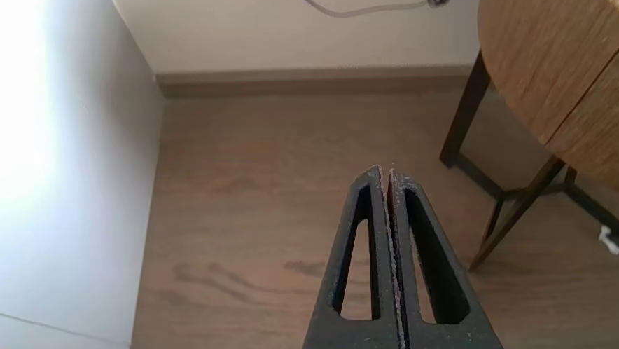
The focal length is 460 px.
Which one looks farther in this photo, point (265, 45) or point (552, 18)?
point (265, 45)

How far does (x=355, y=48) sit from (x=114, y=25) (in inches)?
16.20

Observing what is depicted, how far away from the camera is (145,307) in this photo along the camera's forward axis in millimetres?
830

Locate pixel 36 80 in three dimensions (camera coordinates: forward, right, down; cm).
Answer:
(58.6, -32.7, -11.3)

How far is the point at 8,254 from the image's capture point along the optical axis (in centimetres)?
52.4

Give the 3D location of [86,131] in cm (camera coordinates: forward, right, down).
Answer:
(69.4, -32.0, -6.1)

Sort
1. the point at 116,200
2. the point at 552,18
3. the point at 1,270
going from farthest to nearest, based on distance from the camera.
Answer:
the point at 116,200, the point at 1,270, the point at 552,18

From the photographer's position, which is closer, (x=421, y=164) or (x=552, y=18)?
(x=552, y=18)

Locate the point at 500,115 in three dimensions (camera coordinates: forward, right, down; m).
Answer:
(0.937, 0.400, -0.123)

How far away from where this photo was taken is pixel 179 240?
0.878m

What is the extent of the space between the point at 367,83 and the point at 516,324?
546 millimetres

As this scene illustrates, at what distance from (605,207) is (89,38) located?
945 mm

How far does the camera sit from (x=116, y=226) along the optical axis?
2.528 ft

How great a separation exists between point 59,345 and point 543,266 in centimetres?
77.4

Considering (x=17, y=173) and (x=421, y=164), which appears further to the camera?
(x=421, y=164)

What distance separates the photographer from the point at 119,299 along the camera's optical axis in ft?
2.536

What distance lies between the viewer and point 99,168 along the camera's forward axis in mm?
726

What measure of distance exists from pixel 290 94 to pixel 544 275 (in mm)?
612

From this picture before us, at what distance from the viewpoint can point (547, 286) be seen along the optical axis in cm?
77.8

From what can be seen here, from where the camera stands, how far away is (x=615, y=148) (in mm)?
366

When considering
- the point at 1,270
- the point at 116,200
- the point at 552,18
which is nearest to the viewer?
the point at 552,18

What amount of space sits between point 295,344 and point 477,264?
353mm

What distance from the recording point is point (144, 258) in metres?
0.869
